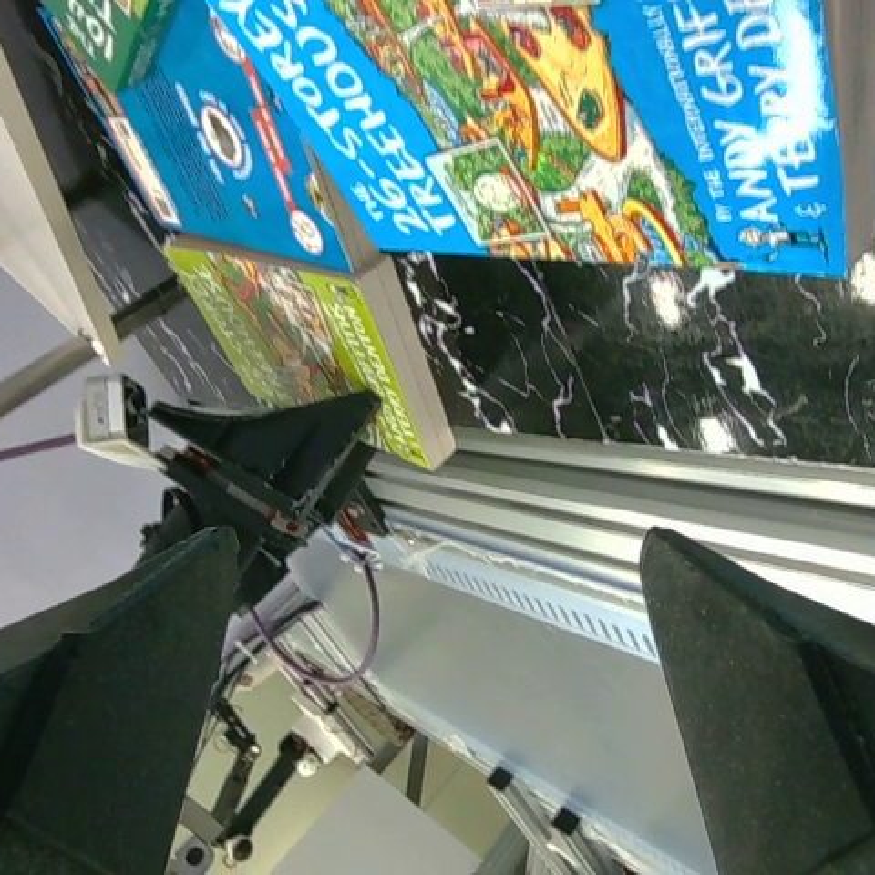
Input: Say how far the tool tip is from the blue-green book located at column 584, row 112. [metres] Return JSON.
Output: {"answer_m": 0.129}
